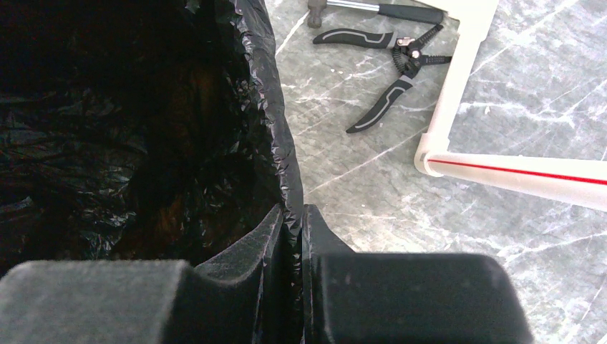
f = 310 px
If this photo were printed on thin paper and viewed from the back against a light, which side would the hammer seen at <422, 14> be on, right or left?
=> Left
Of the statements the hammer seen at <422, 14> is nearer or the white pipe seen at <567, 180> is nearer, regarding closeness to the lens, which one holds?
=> The white pipe is nearer
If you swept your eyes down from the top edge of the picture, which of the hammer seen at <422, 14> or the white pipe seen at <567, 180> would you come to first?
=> The hammer
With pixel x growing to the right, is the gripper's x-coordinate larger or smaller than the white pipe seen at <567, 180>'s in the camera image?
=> Smaller
